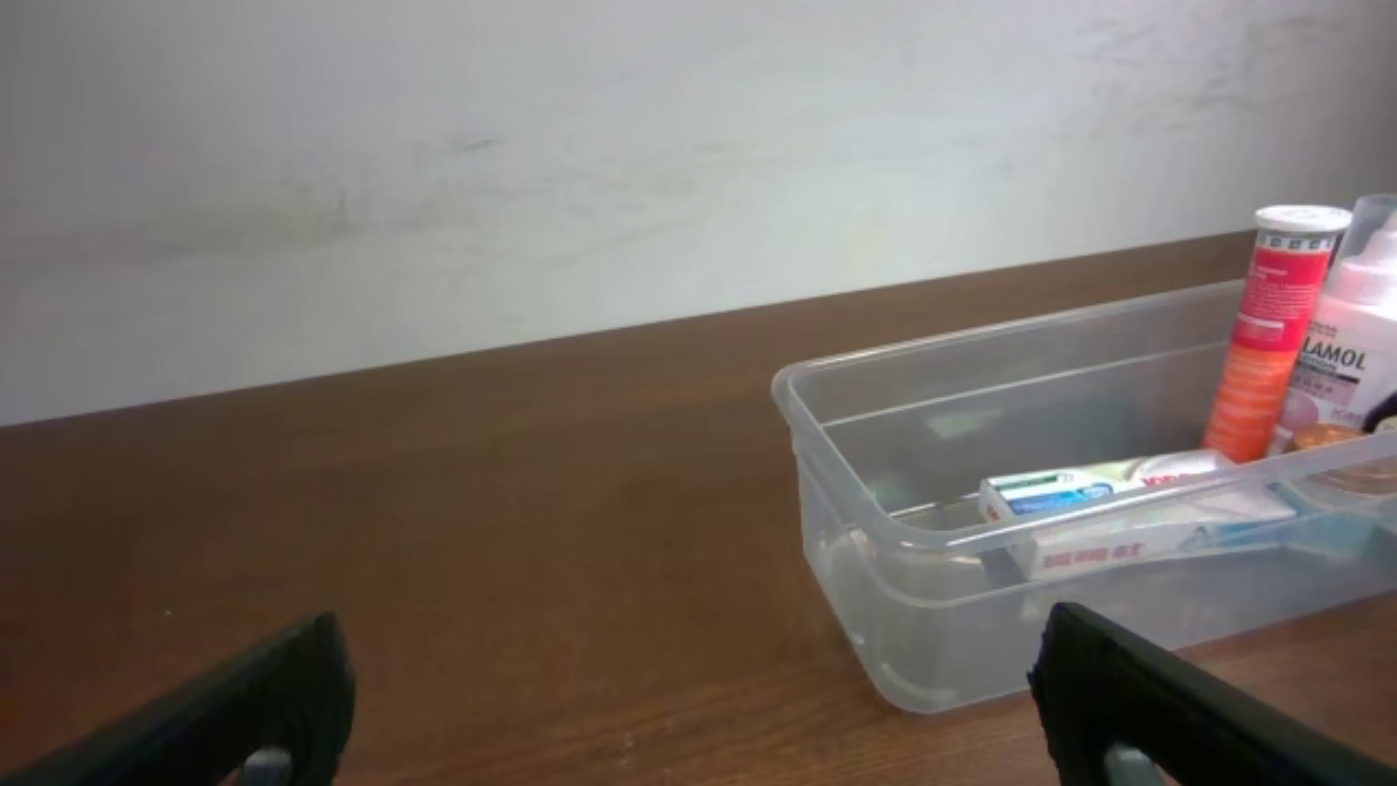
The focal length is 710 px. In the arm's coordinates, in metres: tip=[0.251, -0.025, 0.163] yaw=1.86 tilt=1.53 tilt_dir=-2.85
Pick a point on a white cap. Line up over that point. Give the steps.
White cap: pixel (1282, 217)
Spot straight below the gripper: below the picture
Error right in the picture ≈ 0.268 m
Error up in the picture ≈ 0.257 m
Picture right, in the arm's axes = (cos(yaw), sin(yaw)) = (cos(1.86), sin(1.86)) = (-0.285, 0.958)
Picture up, in the arm's axes = (-sin(yaw), cos(yaw)) = (-0.958, -0.285)
Move = error right × picture right + error up × picture up = 0.268 × (-0.285, 0.958) + 0.257 × (-0.958, -0.285) = (-0.323, 0.183) m
Target = tip + move = (0.251, -0.025) + (-0.323, 0.183) = (-0.072, 0.158) m
Length of the move = √((-0.323)² + 0.183²) = 0.371 m
Already lined up (within 0.02 m)? 0.371 ≥ 0.02, so no
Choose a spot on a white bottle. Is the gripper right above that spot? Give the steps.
White bottle: pixel (1345, 367)
Spot straight below the gripper: below the picture
Error right in the picture ≈ 0.304 m
Error up in the picture ≈ 0.236 m
Picture right, in the arm's axes = (cos(yaw), sin(yaw)) = (cos(1.86), sin(1.86)) = (-0.285, 0.958)
Picture up, in the arm's axes = (-sin(yaw), cos(yaw)) = (-0.958, -0.285)
Move = error right × picture right + error up × picture up = 0.304 × (-0.285, 0.958) + 0.236 × (-0.958, -0.285) = (-0.313, 0.224) m
Target = tip + move = (0.251, -0.025) + (-0.313, 0.224) = (-0.062, 0.199) m
Length of the move = √((-0.313)² + 0.224²) = 0.385 m
Lined up (within 0.02 m)? 0.385 ≥ 0.02, so no
